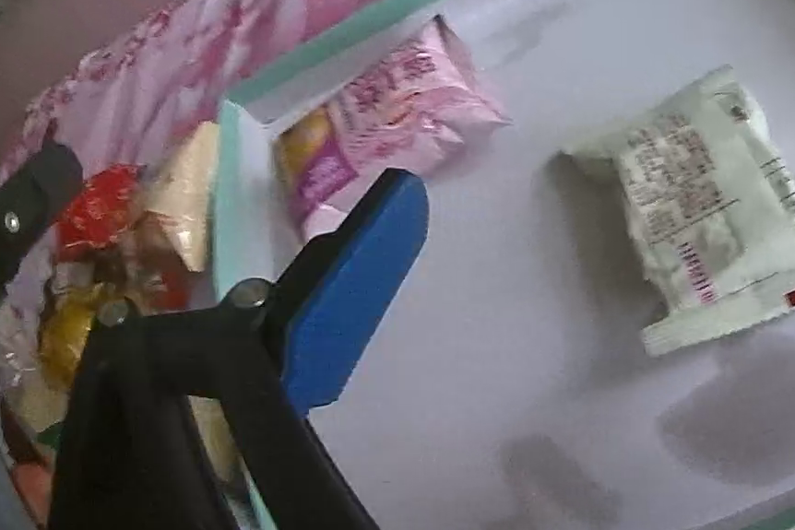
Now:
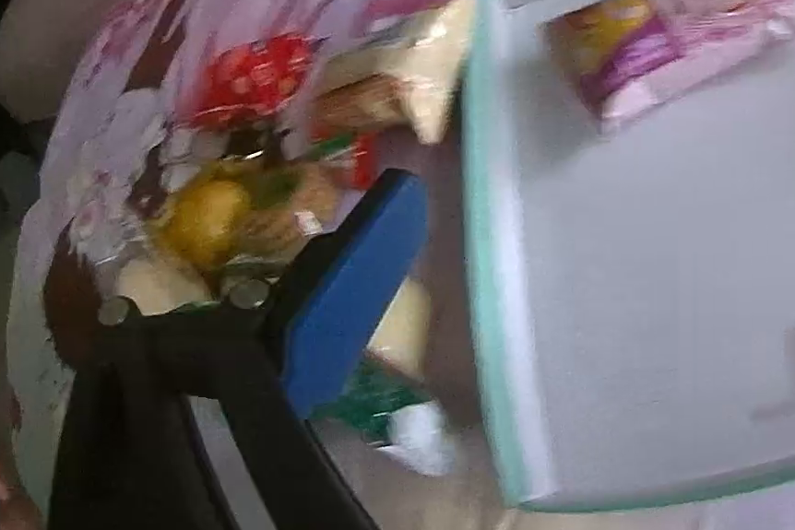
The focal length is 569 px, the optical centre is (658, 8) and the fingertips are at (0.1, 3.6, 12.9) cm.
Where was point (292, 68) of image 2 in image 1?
[122, 199]
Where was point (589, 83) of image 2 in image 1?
[293, 208]
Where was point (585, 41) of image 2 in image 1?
[287, 164]
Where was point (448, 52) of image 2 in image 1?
[199, 183]
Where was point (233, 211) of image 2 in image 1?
[86, 338]
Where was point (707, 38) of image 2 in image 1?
[376, 154]
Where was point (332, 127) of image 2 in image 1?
[148, 255]
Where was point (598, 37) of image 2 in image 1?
[292, 161]
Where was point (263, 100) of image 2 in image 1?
[94, 236]
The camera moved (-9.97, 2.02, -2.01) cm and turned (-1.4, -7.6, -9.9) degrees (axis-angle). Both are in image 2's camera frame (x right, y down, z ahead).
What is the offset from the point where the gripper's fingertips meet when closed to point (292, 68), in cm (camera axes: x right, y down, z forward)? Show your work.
Same point in image 1: (122, 199)
Lens distortion: too large to triangulate
Depth ~ 27.4 cm
Right of the camera ~ -20.8 cm
Down from the camera ~ 3.4 cm
From the fingertips = (right, down, depth) - fingertips = (-20.8, 3.4, 27.4) - (0.1, 3.6, 12.9) = (-20.9, -0.2, 14.5) cm
Between the fingers? no
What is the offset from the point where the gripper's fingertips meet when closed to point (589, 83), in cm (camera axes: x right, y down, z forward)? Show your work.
Same point in image 1: (293, 208)
Lens distortion: too large to triangulate
Depth ~ 21.3 cm
Right of the camera = (x - centre x) * depth / focal length = (589 - 658) * 21.3 / 569 = -2.6 cm
Down from the camera = (y - centre y) * depth / focal length = (83 - 8) * 21.3 / 569 = 2.8 cm
From the fingertips = (right, down, depth) - fingertips = (-2.6, 2.8, 21.3) - (0.1, 3.6, 12.9) = (-2.7, -0.8, 8.4) cm
Between the fingers? no
